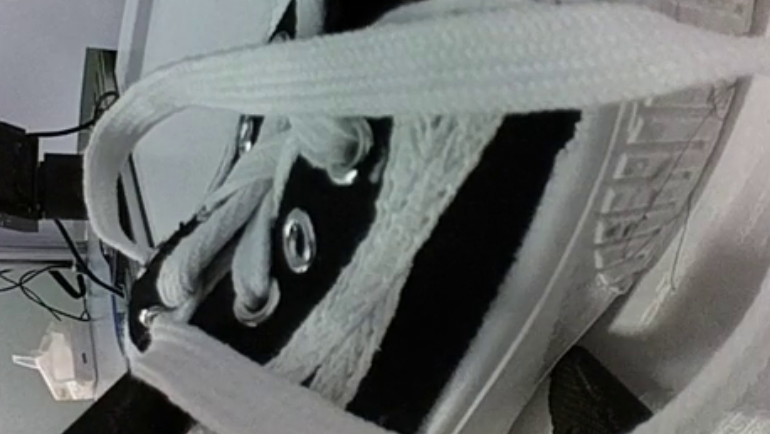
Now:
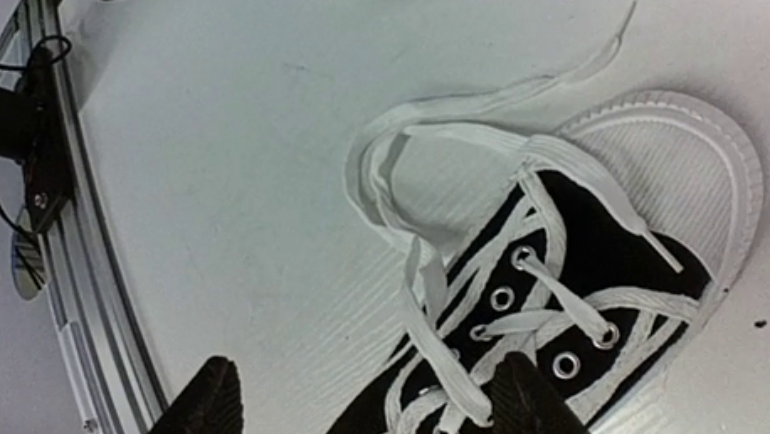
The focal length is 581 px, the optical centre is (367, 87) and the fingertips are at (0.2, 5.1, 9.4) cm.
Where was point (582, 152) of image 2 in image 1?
out of view
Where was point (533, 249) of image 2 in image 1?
[287, 33]
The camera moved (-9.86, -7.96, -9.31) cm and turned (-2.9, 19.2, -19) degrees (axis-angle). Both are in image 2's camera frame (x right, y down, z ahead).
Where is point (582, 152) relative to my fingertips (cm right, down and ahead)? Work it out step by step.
In image 1: out of view, so can't triangulate
Depth by eye ≈ 19.0 cm
Right of the camera ≈ 7.4 cm
Down from the camera ≈ 2.2 cm
Offset = (right, down, depth) − fingertips = (7.4, 2.2, 19.0) − (0.2, 5.1, 9.4) = (7.2, -2.9, 9.6) cm
If I closed now, would that point be between the fingertips? no
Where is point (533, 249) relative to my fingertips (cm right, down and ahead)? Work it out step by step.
In image 1: (287, 33)
Lens distortion: small
With the camera's turn undone = (287, 33) rotated by (2.9, -19.2, 19) degrees = (104, -64)
Parallax in x = 104 − 533 = -429 px
Pixels from centre = 104 − 367 = -263 px
Depth = (focal length × move right − pixels from centre × move ahead) ÷ parallax = (581 × (-9.86) − (-263) × (-9.31)) ÷ (-429) = (-5728.66 − 2448.53) ÷ (-429) = -8177.19 ÷ (-429) = 19.1 cm
Right of the camera ≈ 5.8 cm
Down from the camera ≈ 5.7 cm
Offset = (right, down, depth) − fingertips = (5.8, 5.7, 19.1) − (0.2, 5.1, 9.4) = (5.6, 0.6, 9.7) cm
If I closed now, would that point be between the fingertips? no
